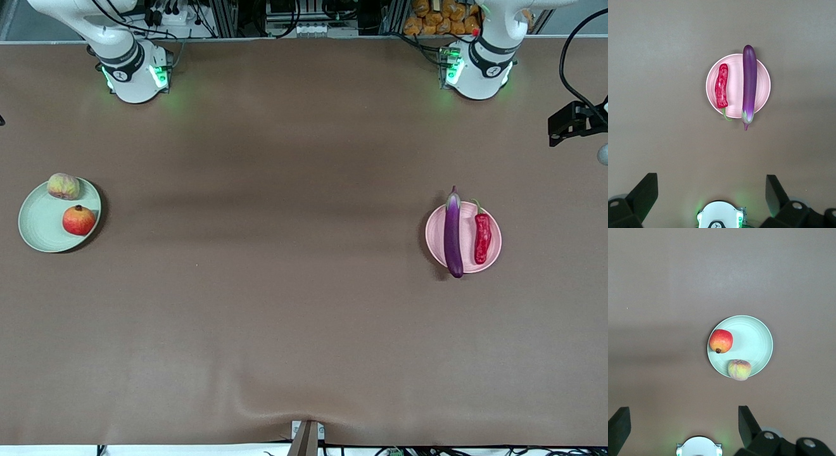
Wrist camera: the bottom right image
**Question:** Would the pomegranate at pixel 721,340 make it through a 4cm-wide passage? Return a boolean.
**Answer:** False

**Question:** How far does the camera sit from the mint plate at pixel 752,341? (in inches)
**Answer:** 25in.

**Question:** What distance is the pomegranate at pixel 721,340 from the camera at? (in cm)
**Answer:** 55cm.

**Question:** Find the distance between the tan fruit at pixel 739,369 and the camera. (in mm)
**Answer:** 592mm.

